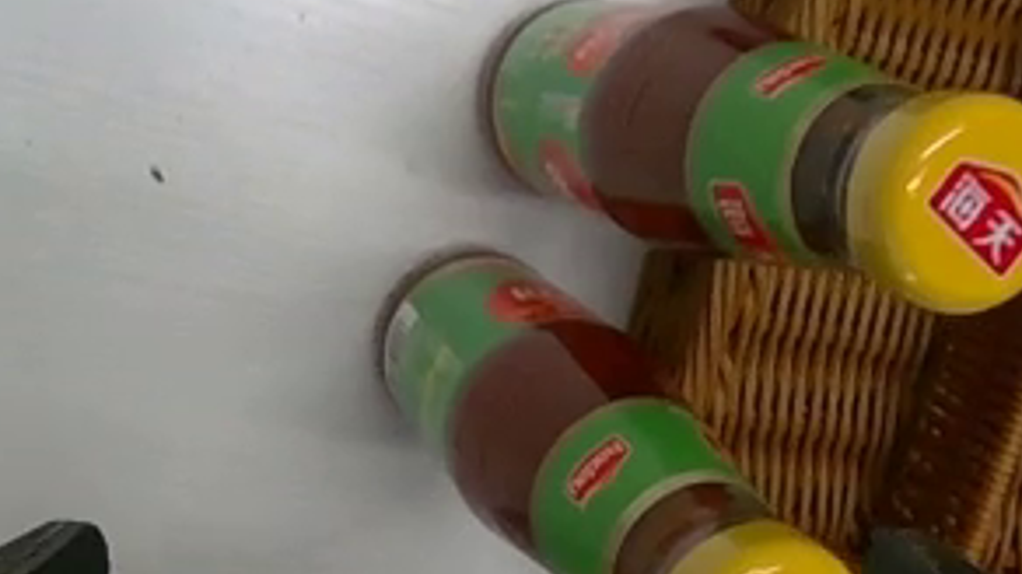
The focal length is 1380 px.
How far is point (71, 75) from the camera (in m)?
0.334
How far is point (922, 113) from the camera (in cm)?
20.1
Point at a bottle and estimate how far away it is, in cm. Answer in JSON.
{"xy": [540, 407], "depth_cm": 27.5}
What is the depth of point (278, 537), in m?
0.387
